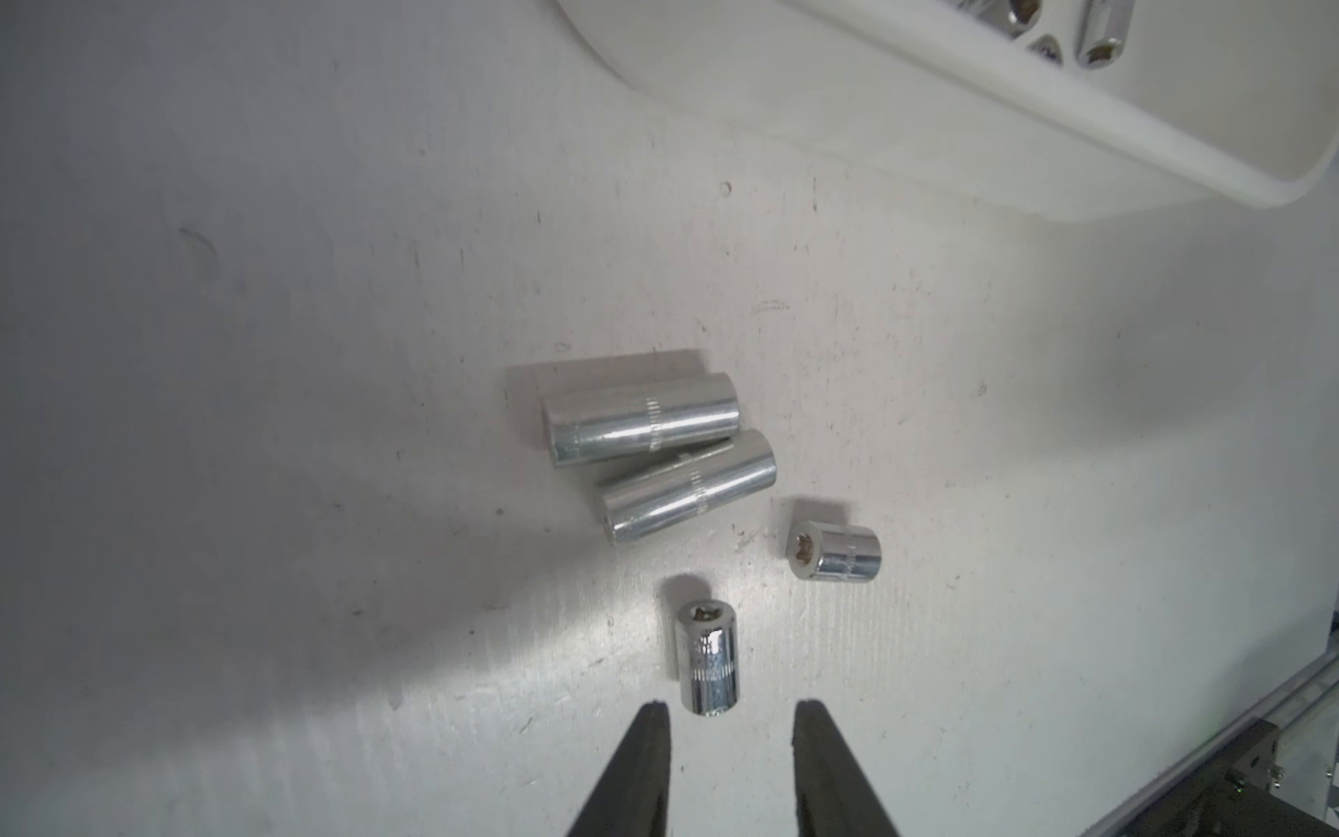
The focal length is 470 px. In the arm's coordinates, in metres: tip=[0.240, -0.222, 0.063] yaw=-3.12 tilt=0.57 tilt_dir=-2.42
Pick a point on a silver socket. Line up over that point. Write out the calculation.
Silver socket: at (704, 623)
Going straight down, the gripper lands at: (633, 613)
Error right in the picture: about 0.019 m
Error up in the picture: about -0.003 m
Picture right, in the arm's axes = (cos(yaw), sin(yaw)) = (cos(-3.12), sin(-3.12)) = (-1.000, -0.022)
Picture up, in the arm's axes = (-sin(yaw), cos(yaw)) = (0.022, -1.000)
Move = error right * picture right + error up * picture up = 0.019 * (-1.000, -0.022) + (-0.003) * (0.022, -1.000) = (-0.019, 0.003) m
Goal = tip + move = (0.240, -0.222) + (-0.019, 0.003) = (0.221, -0.219) m
Length of the move = sqrt((-0.019)^2 + 0.003^2) = 0.019 m
Lined up before moving (within 0.02 m)? 0.019 < 0.02, so yes
